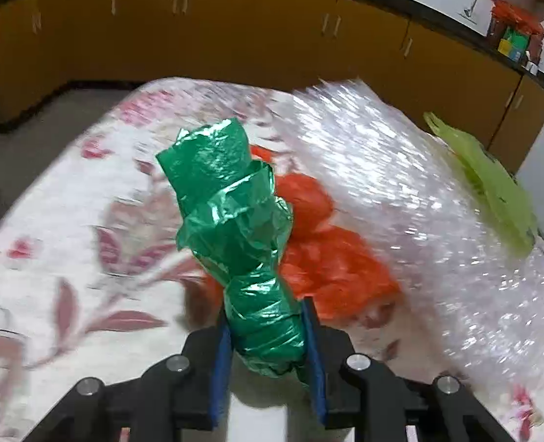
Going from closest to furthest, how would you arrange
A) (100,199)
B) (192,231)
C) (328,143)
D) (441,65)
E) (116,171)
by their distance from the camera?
(192,231)
(328,143)
(100,199)
(116,171)
(441,65)

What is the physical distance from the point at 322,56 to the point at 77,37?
142.3cm

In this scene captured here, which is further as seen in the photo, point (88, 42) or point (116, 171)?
point (88, 42)

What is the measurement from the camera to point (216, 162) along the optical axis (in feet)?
0.319

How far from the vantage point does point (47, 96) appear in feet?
4.202

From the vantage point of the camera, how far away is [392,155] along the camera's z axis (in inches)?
4.94

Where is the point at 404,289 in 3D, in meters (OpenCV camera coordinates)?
(0.056, 0.029, 0.116)

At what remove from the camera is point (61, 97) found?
4.607ft

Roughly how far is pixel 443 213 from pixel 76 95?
1.988 metres

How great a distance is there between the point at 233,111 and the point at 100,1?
1.630 m

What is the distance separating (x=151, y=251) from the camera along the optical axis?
0.170 m

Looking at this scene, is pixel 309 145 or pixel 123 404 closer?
pixel 123 404

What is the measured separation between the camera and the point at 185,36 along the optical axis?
1304mm

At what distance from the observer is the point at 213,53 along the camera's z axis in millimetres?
1371

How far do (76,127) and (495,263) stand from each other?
61.79 inches

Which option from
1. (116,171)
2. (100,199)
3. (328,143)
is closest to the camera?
(328,143)

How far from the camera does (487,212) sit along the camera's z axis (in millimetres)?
115

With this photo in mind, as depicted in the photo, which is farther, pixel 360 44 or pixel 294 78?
pixel 294 78

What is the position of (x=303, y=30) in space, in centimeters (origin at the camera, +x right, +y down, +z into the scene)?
(15.7, -93.9, 126.0)

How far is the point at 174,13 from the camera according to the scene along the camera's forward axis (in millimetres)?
1211

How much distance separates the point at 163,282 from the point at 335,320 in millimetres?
98

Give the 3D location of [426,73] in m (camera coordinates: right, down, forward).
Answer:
(0.819, -0.792, 1.308)

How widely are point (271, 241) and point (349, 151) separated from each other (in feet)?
0.181
